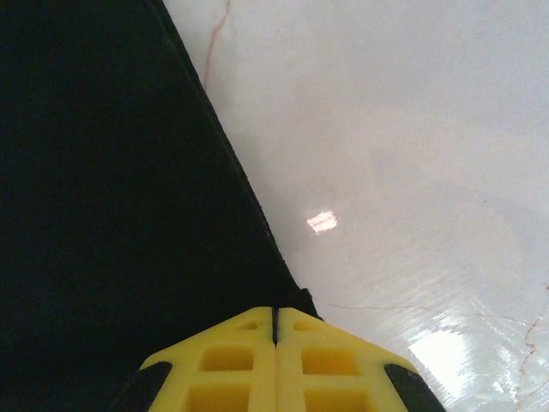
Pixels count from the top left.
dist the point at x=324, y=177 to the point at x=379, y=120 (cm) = 2.6
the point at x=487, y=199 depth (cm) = 13.5
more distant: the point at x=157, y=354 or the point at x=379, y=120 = point at x=379, y=120
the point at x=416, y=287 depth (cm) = 14.2
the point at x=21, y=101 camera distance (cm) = 8.7
